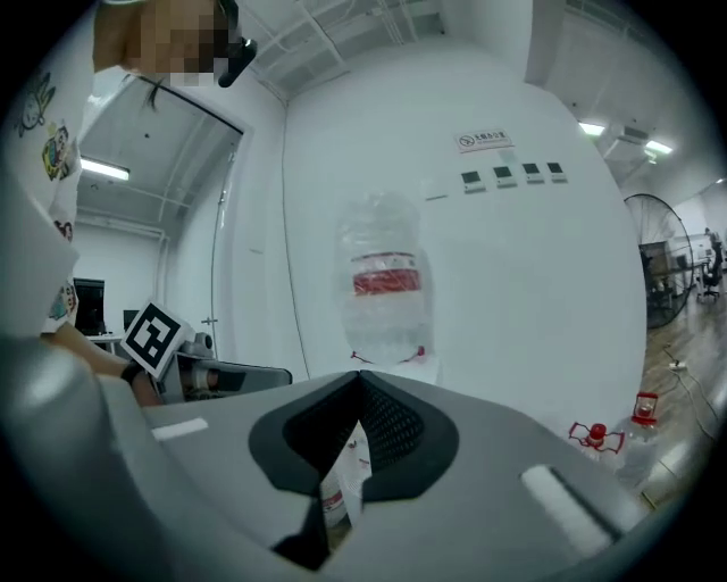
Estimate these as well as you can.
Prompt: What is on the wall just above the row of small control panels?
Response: A sign with red markings is on the wall above the panels.

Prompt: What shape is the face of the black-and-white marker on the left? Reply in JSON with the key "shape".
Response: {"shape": "square"}

Prompt: Between the top bottle seen at <384, 284> and the spot at pixel <353, 235>, what's the distance (cm)? Reply in plain English.
Response: 15.6 centimetres or so.

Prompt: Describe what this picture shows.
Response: A fisheye view past a grey gripper with black jaws shows a white-walled office with large clear water bottles, a person with a blurred face on the left holding a similar device with a black-and-white marker, and a big fan on the right.

